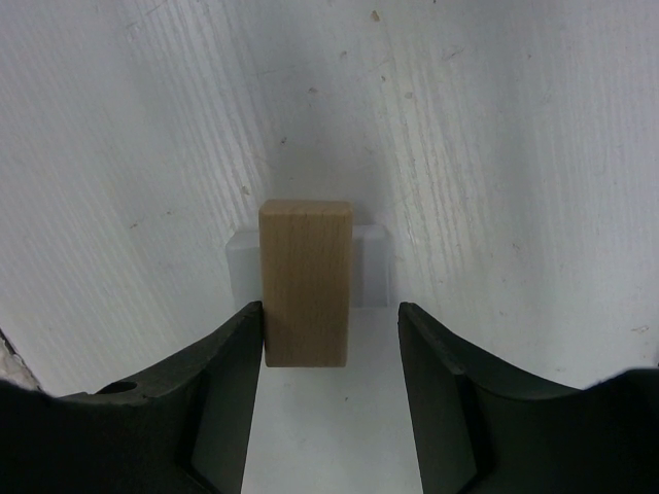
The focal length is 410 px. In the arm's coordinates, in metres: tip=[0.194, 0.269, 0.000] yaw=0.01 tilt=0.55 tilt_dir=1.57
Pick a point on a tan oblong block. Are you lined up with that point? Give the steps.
Tan oblong block: at (306, 283)
Spot straight below the gripper: (333, 302)
Error right in the picture ≈ -0.009 m
Error up in the picture ≈ 0.012 m
Picture right, in the arm's axes = (cos(yaw), sin(yaw)) = (cos(0.01), sin(0.01)) = (1.000, 0.010)
Picture up, in the arm's axes = (-sin(yaw), cos(yaw)) = (-0.010, 1.000)
Move = error right × picture right + error up × picture up = -0.009 × (1.000, 0.010) + 0.012 × (-0.010, 1.000) = (-0.009, 0.012) m
Goal = tip + move = (0.194, 0.269) + (-0.009, 0.012) = (0.185, 0.281) m
Distance to move = √((-0.009)² + 0.012²) = 0.015 m
Lined up (within 0.02 m)? 0.015 < 0.02, so yes
